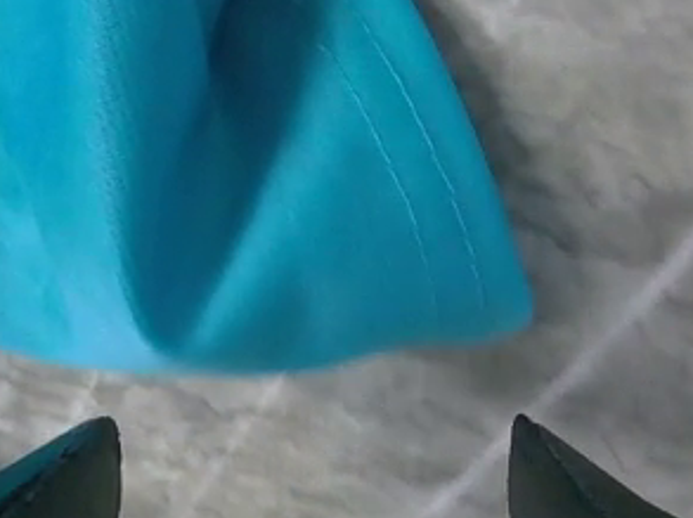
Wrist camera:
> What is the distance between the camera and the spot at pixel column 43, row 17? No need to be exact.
The camera is 0.14 meters from the spot at pixel column 43, row 17.
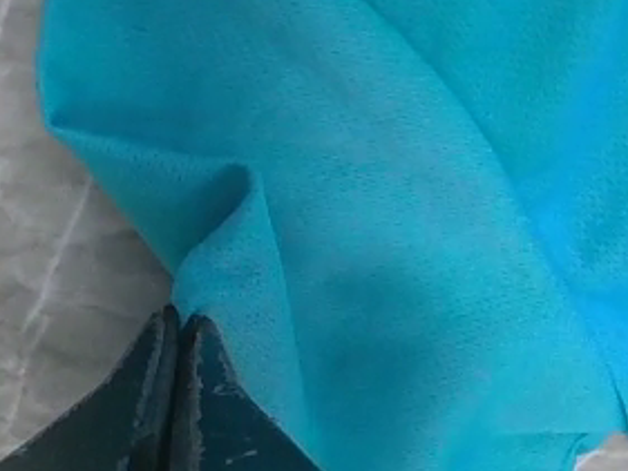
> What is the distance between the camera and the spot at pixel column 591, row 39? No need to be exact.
The camera is 0.16 meters from the spot at pixel column 591, row 39.
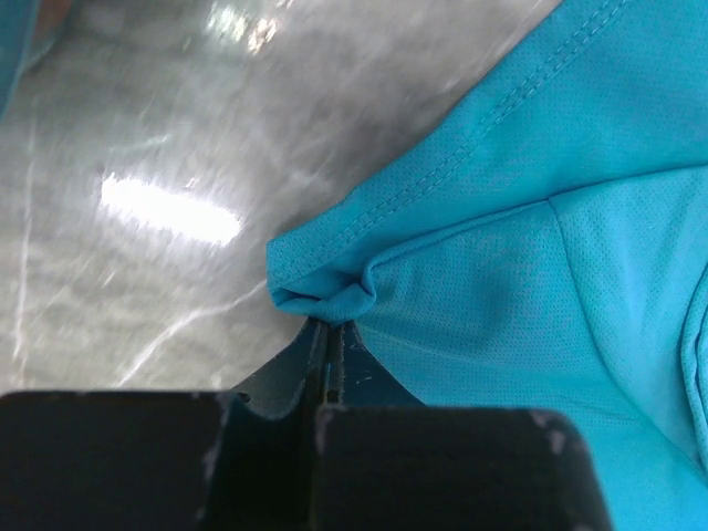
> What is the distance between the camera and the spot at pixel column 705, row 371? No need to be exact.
The camera is 0.17 meters from the spot at pixel column 705, row 371.
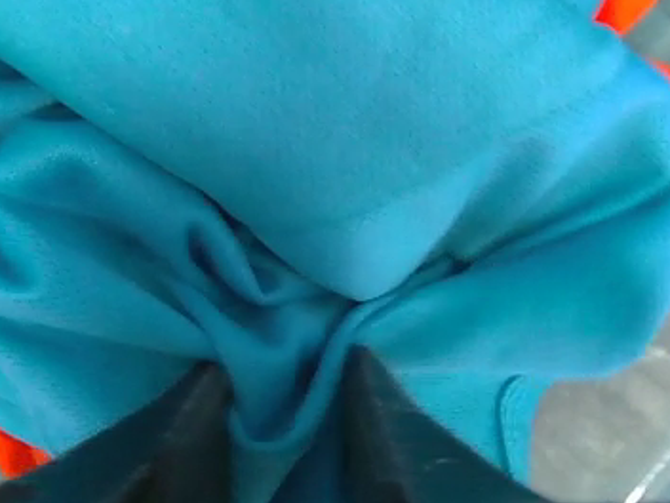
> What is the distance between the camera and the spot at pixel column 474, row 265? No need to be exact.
The camera is 0.14 meters from the spot at pixel column 474, row 265.
